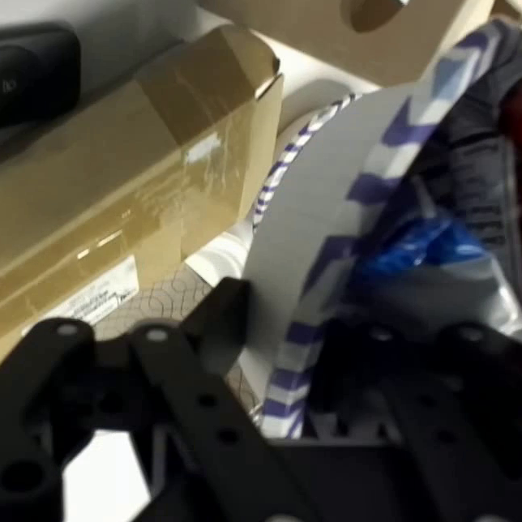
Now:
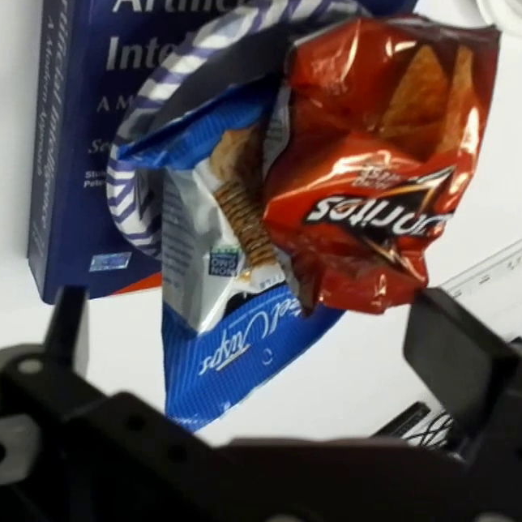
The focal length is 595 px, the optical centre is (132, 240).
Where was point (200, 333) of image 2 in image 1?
out of view
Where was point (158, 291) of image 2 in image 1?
out of view
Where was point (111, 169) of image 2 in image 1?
out of view
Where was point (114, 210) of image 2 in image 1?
out of view
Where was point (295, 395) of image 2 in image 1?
out of view
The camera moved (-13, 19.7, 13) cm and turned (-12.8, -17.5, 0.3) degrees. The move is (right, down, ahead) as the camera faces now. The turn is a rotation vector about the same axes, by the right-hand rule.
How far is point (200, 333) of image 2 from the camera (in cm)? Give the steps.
In image 1: out of view, so can't triangulate
Estimated depth ≈ 26.9 cm
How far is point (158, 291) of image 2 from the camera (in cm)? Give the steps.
In image 1: out of view, so can't triangulate
Estimated depth ≈ 46.4 cm
